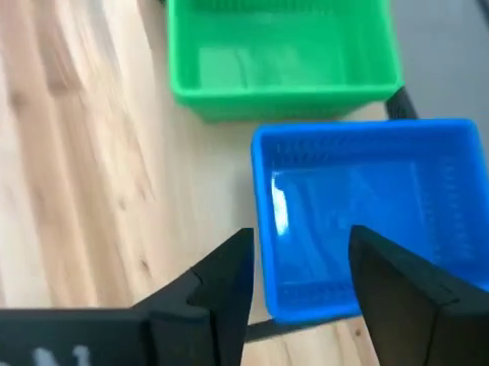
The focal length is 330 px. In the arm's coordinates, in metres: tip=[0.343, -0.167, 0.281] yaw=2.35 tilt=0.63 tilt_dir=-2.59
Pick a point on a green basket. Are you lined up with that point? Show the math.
Green basket: at (277, 59)
Where the gripper would land if lowered vertically: (237, 262)
Error right in the picture ~ 0.041 m
Error up in the picture ~ 0.252 m
Picture right, in the arm's axes = (cos(yaw), sin(yaw)) = (cos(2.35), sin(2.35)) = (-0.703, 0.711)
Picture up, in the arm's axes = (-sin(yaw), cos(yaw)) = (-0.711, -0.703)
Move = error right * picture right + error up * picture up = 0.041 * (-0.703, 0.711) + 0.252 * (-0.711, -0.703) = (-0.208, -0.148) m
Goal = tip + move = (0.343, -0.167) + (-0.208, -0.148) = (0.135, -0.315) m
Length of the move = sqrt((-0.208)**2 + (-0.148)**2) = 0.255 m
Lined up (within 0.02 m)? 0.255 >= 0.02, so no
